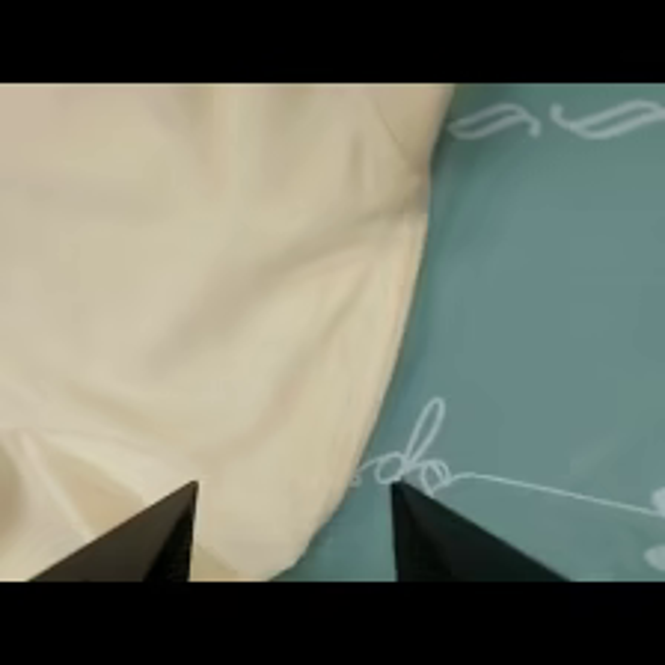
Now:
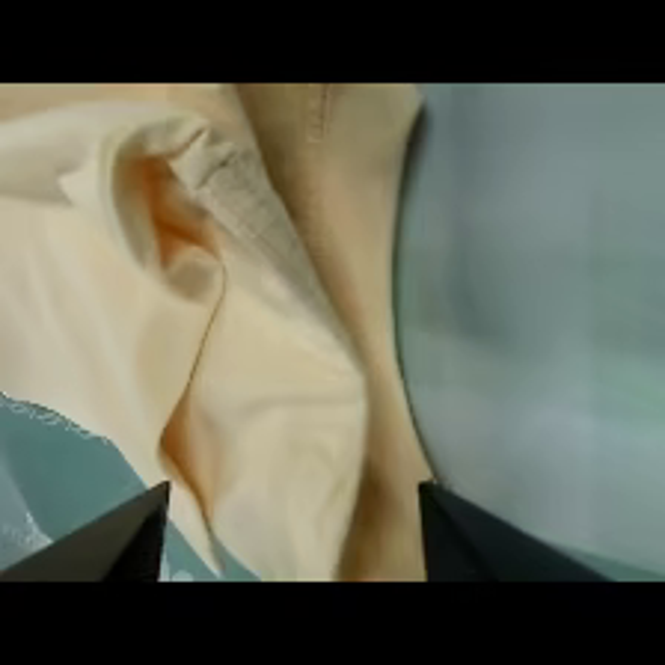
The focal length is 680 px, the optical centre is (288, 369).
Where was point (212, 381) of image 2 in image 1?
out of view
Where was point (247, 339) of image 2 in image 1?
out of view
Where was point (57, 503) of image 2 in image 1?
out of view
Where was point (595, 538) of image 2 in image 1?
out of view
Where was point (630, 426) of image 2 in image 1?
out of view
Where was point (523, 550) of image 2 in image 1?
on the gripper
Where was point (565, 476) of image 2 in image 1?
out of view
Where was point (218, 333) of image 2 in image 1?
out of view
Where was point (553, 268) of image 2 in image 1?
out of view
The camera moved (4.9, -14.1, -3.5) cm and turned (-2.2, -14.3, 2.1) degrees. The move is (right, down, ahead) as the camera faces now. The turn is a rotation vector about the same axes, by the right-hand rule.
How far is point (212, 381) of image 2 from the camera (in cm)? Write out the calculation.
Same point in image 1: out of view, so can't triangulate
Depth by eye ~ 25.8 cm
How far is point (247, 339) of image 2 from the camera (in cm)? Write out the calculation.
Same point in image 1: out of view, so can't triangulate
Depth by eye ~ 24.1 cm
